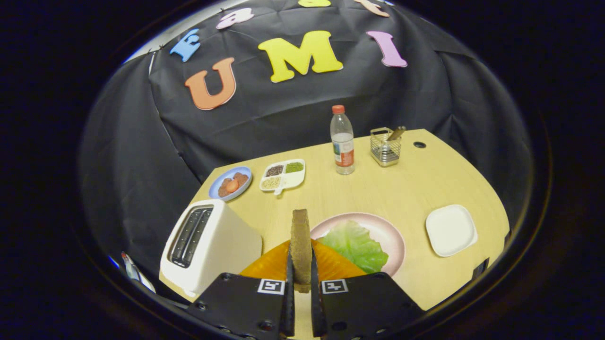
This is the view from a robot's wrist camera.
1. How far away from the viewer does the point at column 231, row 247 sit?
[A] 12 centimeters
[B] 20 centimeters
B
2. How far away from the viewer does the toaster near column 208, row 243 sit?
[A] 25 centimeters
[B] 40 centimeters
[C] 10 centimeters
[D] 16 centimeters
D
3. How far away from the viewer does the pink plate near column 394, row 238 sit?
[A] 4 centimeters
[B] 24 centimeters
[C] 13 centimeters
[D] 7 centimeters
B
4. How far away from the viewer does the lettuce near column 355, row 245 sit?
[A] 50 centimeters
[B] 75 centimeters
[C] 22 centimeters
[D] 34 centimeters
C
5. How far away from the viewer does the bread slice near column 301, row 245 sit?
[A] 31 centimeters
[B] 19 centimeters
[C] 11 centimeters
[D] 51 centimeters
C
